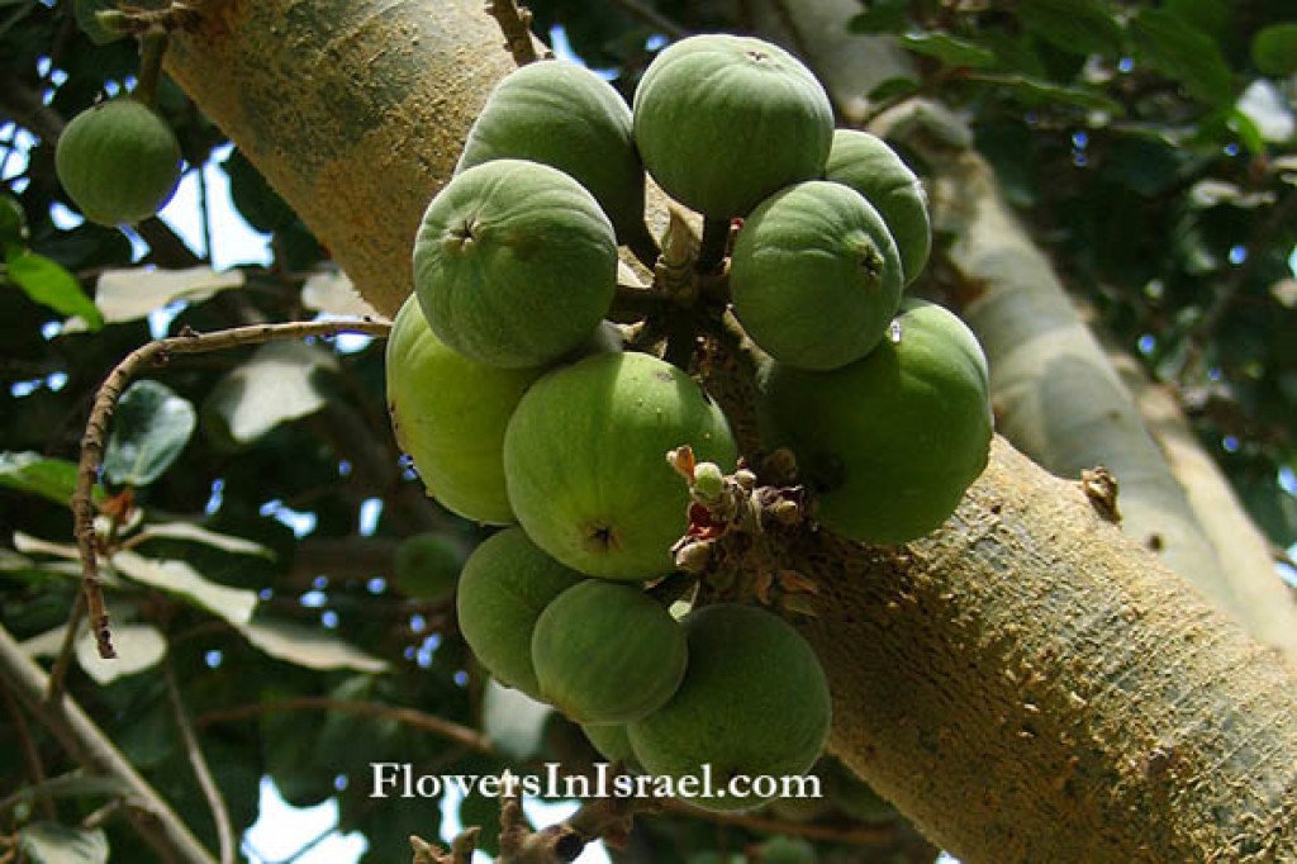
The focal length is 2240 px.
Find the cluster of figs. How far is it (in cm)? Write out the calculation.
Location: (620, 409)
Endpoints: (651, 772), (688, 41)
Apparent size = sqrt((688 - 651)^2 + (772 - 41)^2) = 732 px
Real size: about 9.9 cm
Depth = focal length * real size / apparent size = 2240 * 9.9 / 732 = 30.3 cm
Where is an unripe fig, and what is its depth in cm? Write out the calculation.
Location: (888, 428)
Endpoints: (816, 514), (969, 332)
Apparent size = sqrt((969 - 816)^2 + (514 - 332)^2) = 238 px
Real size: about 3.2 cm
Depth = focal length * real size / apparent size = 2240 * 3.2 / 238 = 30.1 cm
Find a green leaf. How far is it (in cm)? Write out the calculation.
Location: (155, 290)
Endpoints: (63, 327), (243, 274)
Apparent size = sqrt((243 - 63)^2 + (327 - 274)^2) = 188 px
Real size: about 4.5 cm
Depth = focal length * real size / apparent size = 2240 * 4.5 / 188 = 53.6 cm
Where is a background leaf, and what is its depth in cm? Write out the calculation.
Location: (186, 585)
Endpoints: (112, 556), (252, 611)
Apparent size = sqrt((252 - 112)^2 + (611 - 556)^2) = 150 px
Real size: about 3.5 cm
Depth = focal length * real size / apparent size = 2240 * 3.5 / 150 = 52.3 cm
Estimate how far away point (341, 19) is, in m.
0.382
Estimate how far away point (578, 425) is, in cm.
29.0
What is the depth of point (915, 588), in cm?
32.9
